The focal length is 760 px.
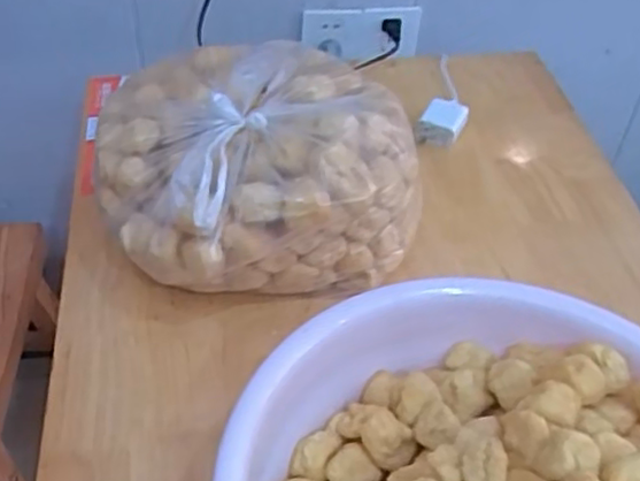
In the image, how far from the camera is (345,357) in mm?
565

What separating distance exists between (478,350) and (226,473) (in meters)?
0.230

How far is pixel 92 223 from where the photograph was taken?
2.522ft

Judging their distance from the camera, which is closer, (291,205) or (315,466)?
(315,466)

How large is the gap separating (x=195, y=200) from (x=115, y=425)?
0.661 feet

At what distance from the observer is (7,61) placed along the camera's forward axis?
109.1cm

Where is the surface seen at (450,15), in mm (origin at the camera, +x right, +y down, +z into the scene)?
(213, -370, 1281)

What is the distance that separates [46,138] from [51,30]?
212mm

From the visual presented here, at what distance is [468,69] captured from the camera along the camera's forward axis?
3.580ft

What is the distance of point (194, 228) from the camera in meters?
0.605

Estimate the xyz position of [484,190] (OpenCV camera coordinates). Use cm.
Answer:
(18.8, -5.7, 89.9)

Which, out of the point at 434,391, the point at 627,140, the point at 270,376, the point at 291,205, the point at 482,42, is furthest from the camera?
the point at 627,140

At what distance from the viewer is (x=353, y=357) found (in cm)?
57.2

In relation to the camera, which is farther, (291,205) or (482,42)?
(482,42)

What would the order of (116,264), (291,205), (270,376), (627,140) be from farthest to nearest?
(627,140) → (116,264) → (291,205) → (270,376)

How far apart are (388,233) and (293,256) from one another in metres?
0.097

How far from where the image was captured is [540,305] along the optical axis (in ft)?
1.870

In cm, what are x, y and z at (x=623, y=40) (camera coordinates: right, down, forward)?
(53.3, -35.2, 140.2)

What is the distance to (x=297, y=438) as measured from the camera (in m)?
0.549

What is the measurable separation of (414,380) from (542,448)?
0.403 feet

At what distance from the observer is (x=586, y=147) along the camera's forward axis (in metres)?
0.977

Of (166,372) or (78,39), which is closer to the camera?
(166,372)

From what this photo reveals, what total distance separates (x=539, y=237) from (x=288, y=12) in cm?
54.1
